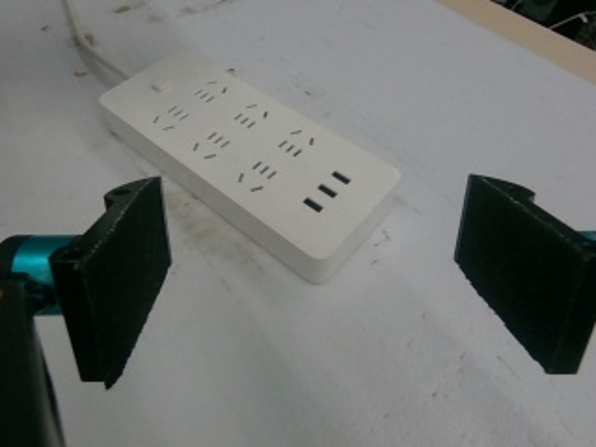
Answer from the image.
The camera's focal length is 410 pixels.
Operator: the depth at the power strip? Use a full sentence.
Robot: The camera's distance to the power strip comes out to 0.251m.
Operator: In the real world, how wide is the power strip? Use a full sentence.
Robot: The estimated width of the power strip is 0.091m.
